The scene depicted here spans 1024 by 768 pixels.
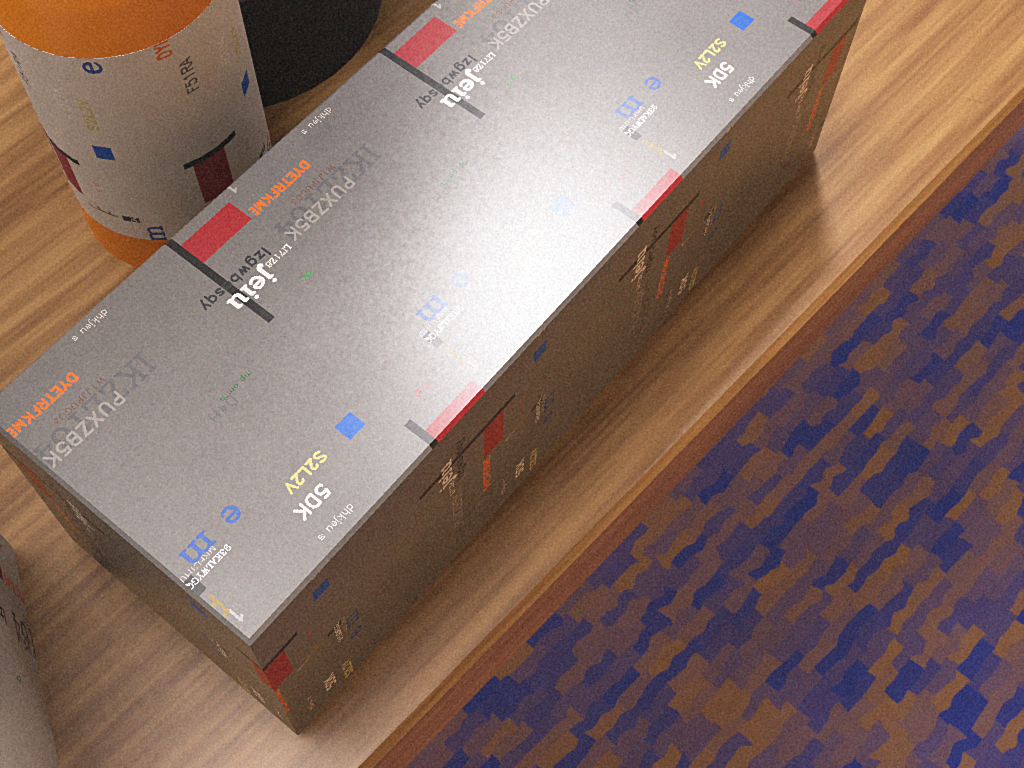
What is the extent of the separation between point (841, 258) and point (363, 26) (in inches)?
5.63

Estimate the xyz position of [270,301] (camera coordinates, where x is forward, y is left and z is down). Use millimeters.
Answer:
(263, 46, -16)

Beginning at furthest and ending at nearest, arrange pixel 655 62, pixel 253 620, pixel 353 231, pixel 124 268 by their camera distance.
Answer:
pixel 124 268, pixel 655 62, pixel 353 231, pixel 253 620

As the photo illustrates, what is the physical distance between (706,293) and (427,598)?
0.344ft

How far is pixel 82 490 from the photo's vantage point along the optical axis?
0.245 meters

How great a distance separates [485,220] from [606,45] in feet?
0.170

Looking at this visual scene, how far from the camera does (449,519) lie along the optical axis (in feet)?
0.942

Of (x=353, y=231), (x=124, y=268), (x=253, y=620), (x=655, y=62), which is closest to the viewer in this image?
(x=253, y=620)

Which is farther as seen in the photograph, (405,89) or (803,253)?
(803,253)

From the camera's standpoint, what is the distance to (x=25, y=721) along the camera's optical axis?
0.890 ft

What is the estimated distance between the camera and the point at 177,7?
0.891 feet

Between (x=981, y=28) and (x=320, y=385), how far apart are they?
9.24 inches

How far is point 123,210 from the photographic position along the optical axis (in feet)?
1.053

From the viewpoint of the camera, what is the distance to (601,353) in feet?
1.011

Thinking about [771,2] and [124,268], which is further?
[124,268]

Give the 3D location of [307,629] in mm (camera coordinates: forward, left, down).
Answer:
(253, 38, 45)

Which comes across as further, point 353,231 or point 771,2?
point 771,2

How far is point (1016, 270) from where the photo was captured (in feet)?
3.740

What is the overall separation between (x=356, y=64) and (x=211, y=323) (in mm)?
139

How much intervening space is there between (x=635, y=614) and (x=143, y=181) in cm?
74.2

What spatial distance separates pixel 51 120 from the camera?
0.299m

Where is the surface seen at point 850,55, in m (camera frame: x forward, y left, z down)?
(0.380, -0.094, -0.091)

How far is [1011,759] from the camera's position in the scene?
0.954 meters
